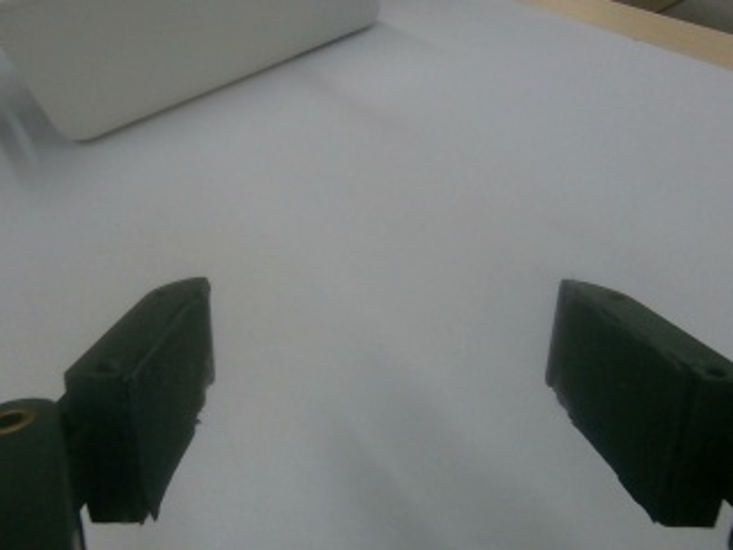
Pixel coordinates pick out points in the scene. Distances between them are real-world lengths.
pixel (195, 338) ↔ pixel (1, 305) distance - 21.2 cm
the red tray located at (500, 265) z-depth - no red tray visible
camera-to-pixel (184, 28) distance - 31.4 cm
